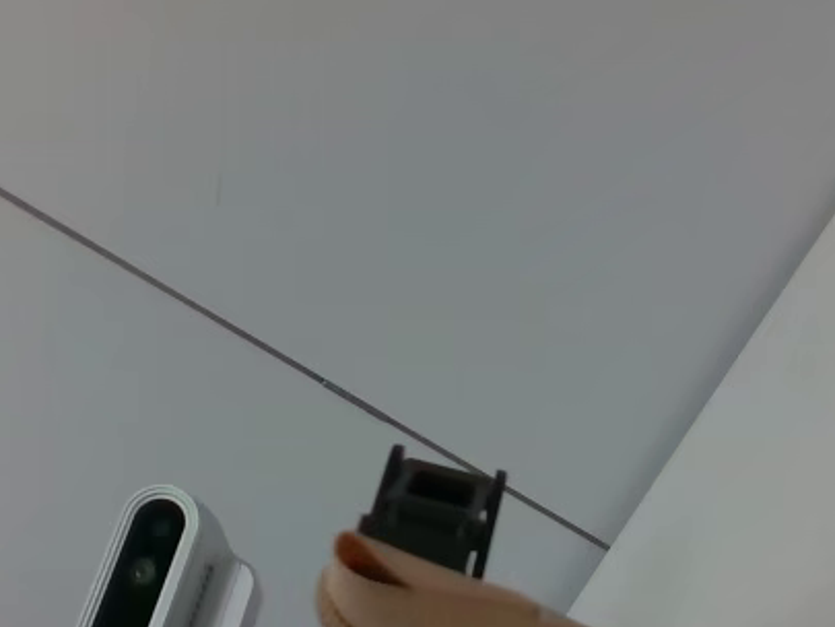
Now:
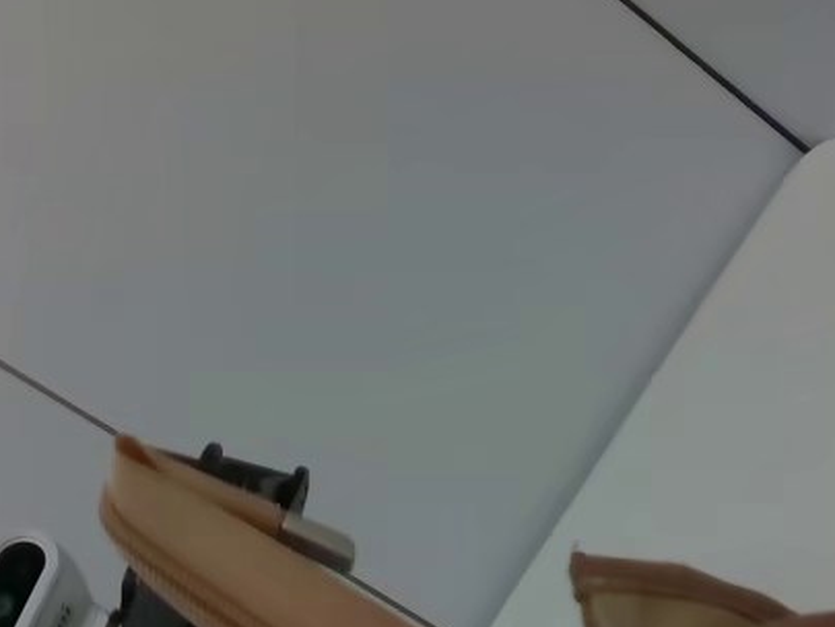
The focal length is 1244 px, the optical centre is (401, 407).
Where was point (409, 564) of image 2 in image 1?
[541, 459]
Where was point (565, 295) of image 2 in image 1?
[711, 170]
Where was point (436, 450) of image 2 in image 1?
[569, 341]
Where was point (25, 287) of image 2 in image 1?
[140, 182]
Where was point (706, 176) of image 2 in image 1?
out of view
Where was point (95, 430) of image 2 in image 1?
[218, 328]
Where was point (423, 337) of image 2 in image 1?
[556, 221]
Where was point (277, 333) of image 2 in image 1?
[401, 221]
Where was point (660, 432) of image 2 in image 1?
[816, 318]
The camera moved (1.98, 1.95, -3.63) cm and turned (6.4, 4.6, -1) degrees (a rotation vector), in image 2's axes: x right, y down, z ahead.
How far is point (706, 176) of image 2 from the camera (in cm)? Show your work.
Same point in image 1: out of view, so can't triangulate
Estimated depth ≈ 83.1 cm
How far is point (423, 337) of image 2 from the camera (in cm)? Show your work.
Same point in image 1: (556, 221)
Lens distortion: small
Corrected for the turn = (556, 221) rotated by (-6.4, -4.6, 1) degrees = (456, 364)
Parallax in x = 456 - 423 = 33 px
Pixels from centre = 456 - 401 = 55 px
Depth = (focal length * move right - pixels from centre * move ahead) / parallax = (1244 * 1.98 - 55 * (-3.63)) / 33 = (2463.12 - (-199.65)) / 33 = 2662.77 / 33 = 80.7 cm
